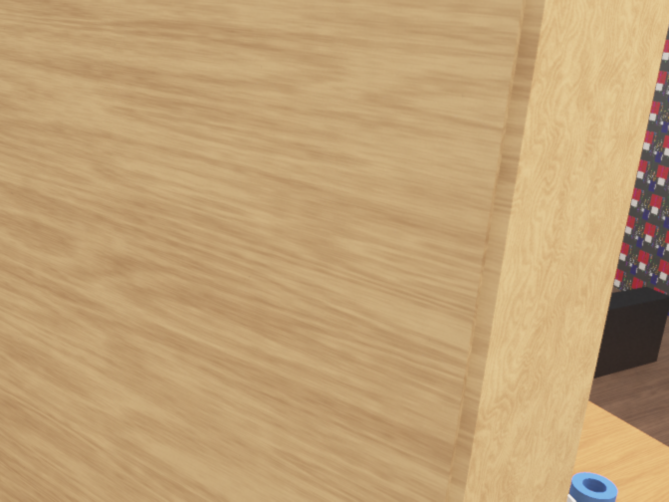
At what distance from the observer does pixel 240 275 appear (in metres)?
0.421

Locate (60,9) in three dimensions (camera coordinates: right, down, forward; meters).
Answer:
(-0.173, -0.152, 0.467)

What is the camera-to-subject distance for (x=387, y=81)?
0.341 m

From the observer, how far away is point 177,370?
47.1 centimetres

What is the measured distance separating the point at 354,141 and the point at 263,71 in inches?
2.60

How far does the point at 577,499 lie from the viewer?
981 mm

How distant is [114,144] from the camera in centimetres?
46.3

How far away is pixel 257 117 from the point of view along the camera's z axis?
39.1cm

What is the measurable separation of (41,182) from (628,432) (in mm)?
998

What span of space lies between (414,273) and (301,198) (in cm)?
7.4

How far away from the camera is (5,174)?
1.775 ft

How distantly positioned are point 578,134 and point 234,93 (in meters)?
0.181

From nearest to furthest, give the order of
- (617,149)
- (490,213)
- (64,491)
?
1. (490,213)
2. (617,149)
3. (64,491)

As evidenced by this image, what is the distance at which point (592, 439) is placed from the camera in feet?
3.749

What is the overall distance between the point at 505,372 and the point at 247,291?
0.489 ft

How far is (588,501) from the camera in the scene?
3.183 ft

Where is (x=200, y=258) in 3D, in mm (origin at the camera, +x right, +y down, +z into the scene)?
(-79, 4, 438)

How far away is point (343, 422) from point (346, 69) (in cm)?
18.5

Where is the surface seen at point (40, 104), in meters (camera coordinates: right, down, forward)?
(-0.198, -0.099, 0.499)

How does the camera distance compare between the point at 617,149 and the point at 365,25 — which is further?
the point at 617,149

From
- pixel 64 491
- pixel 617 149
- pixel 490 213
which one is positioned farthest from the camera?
pixel 64 491

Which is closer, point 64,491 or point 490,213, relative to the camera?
point 490,213
